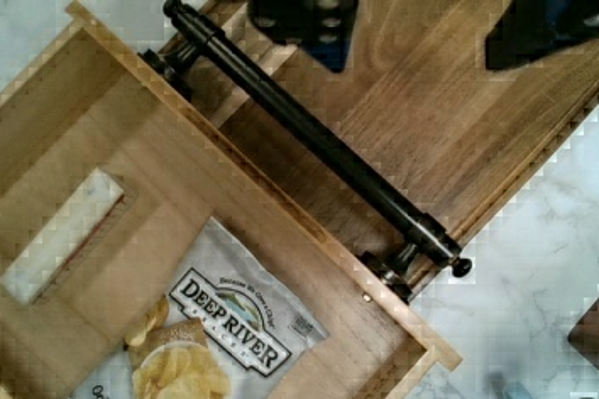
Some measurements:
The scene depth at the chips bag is 38.6 cm.
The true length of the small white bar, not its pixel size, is 11.2 cm.
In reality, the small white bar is 3.0 cm wide.
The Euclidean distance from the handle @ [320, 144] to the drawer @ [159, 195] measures 15.0 cm.
